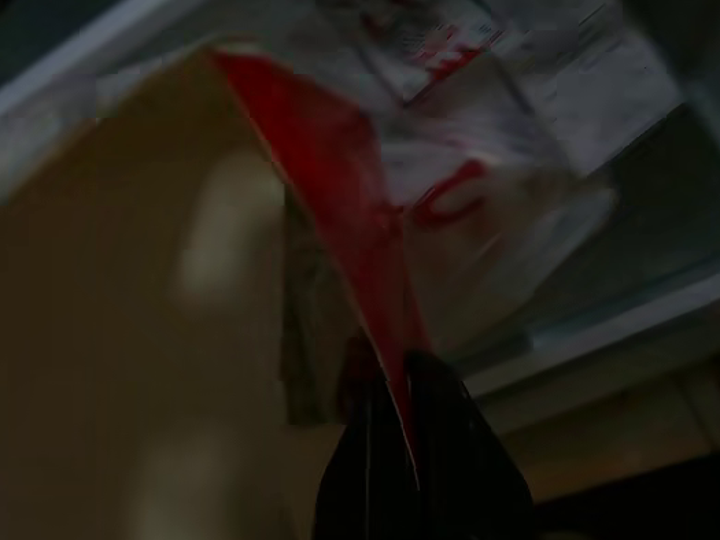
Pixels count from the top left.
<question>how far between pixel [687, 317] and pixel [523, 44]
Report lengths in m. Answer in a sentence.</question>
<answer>The 3D distance between pixel [687, 317] and pixel [523, 44] comes to 0.148 meters.</answer>
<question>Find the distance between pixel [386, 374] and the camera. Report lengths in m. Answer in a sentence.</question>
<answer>Relative to the camera, pixel [386, 374] sits at a depth of 0.086 meters.</answer>
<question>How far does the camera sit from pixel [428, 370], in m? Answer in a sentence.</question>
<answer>The image puts pixel [428, 370] at a depth of 0.089 meters.</answer>
